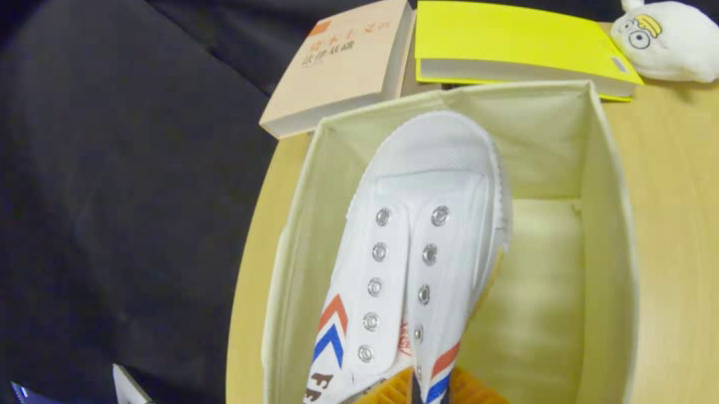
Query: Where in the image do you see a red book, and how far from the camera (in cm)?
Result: not visible
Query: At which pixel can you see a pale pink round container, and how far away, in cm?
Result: not in view
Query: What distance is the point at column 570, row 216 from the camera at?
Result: ~24.9 centimeters
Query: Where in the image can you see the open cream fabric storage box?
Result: column 606, row 198
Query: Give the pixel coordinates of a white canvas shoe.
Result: column 412, row 239
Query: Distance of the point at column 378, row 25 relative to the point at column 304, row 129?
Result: ~18.8 centimeters
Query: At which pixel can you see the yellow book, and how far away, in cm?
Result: column 512, row 40, 28.9 centimeters
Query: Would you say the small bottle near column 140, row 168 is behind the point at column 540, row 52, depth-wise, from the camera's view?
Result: can't see any small bottle
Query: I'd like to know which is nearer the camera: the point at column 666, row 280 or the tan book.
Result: the point at column 666, row 280
